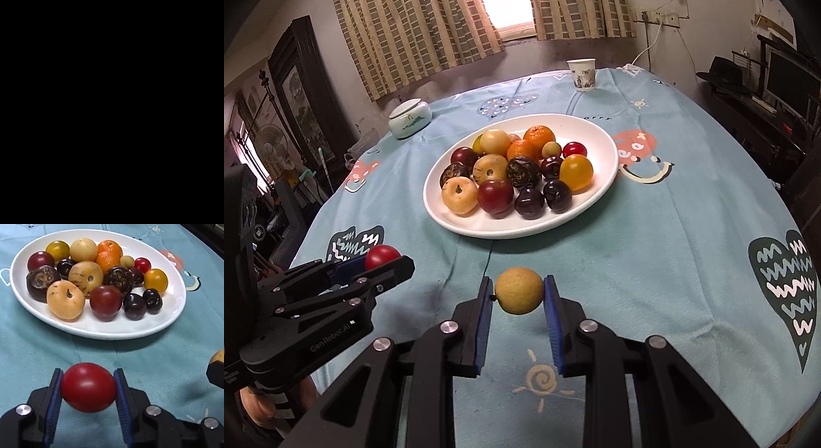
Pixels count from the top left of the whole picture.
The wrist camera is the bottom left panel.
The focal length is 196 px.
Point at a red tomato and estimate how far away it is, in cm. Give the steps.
Location: (88, 387)
Endpoints: (61, 387), (116, 387)
Apparent size = 116 - 61 = 55 px
Physical size ≈ 3.0 cm
Depth = focal length * physical size / apparent size = 196 * 3.0 / 55 = 10.7 cm
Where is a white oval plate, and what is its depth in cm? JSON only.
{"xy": [175, 300], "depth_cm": 25.6}
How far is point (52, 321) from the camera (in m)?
0.193
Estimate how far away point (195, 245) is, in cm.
41.8
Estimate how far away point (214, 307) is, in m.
0.285
